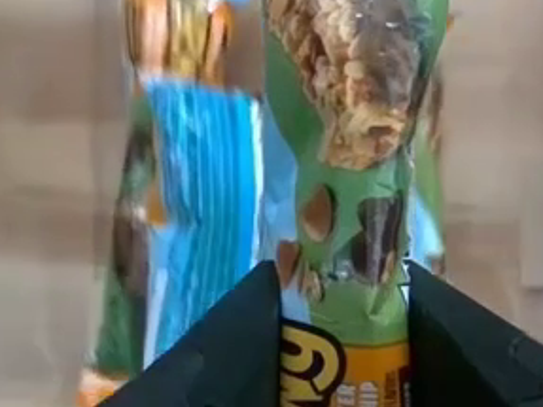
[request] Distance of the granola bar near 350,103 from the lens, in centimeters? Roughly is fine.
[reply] The camera is 8 cm from the granola bar near 350,103.
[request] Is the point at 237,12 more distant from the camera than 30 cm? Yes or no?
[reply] no
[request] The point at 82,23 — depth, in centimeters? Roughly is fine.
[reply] 20 cm.
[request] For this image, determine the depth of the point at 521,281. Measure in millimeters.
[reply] The camera is 182 mm from the point at 521,281.
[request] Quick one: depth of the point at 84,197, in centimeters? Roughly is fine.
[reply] It's roughly 20 cm from the lens.
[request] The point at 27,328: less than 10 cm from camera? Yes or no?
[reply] no
